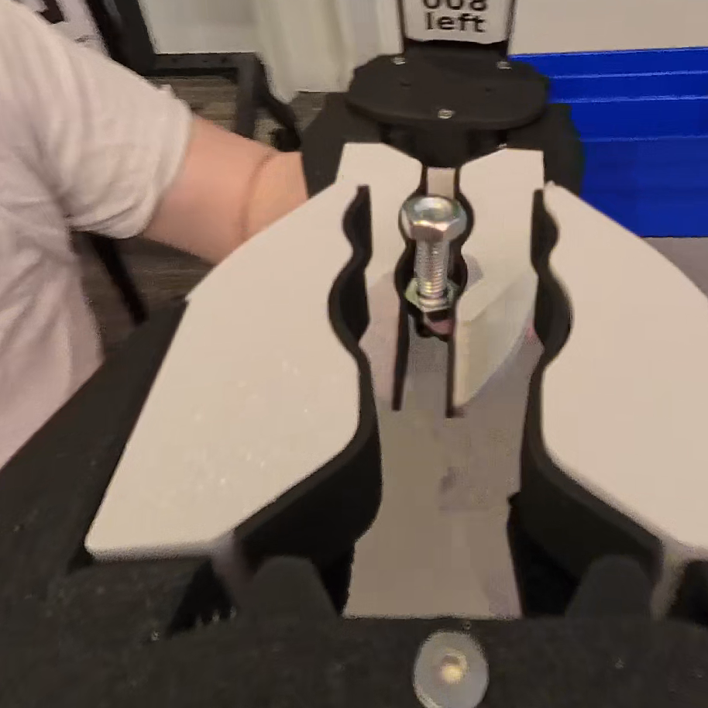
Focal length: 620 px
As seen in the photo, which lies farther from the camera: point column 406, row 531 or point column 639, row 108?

Point column 639, row 108 is the more distant one.

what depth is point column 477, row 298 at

15.6 cm.

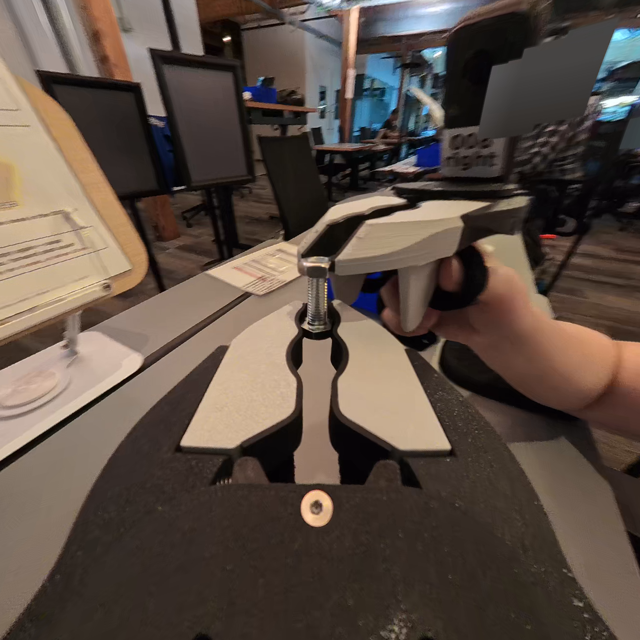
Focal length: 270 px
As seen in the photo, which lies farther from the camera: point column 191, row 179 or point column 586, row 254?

Point column 586, row 254 is the more distant one.

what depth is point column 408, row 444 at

6.5 cm.

